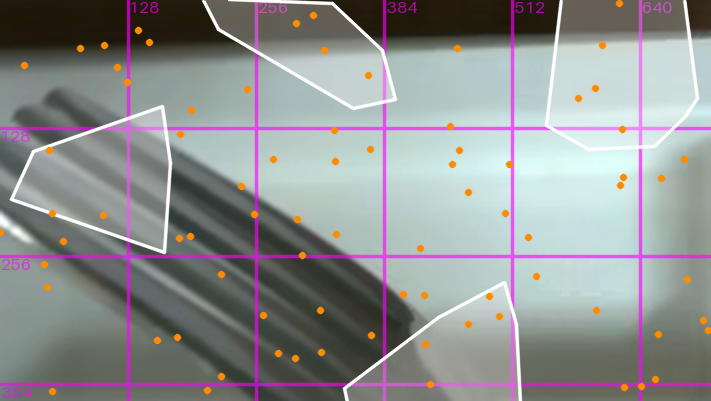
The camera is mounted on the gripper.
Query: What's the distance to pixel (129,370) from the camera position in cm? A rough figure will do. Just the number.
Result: 30
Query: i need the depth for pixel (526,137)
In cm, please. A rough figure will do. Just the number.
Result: 26
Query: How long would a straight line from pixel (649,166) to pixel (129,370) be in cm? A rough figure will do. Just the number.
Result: 18
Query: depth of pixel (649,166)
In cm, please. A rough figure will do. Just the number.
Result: 25
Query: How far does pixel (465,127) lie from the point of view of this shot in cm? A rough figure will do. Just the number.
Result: 23
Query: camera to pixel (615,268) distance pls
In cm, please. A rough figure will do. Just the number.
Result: 26
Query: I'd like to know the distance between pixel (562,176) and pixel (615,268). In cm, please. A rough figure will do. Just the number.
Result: 3
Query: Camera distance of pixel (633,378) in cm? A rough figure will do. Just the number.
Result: 25
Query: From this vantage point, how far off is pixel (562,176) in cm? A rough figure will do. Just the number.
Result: 26
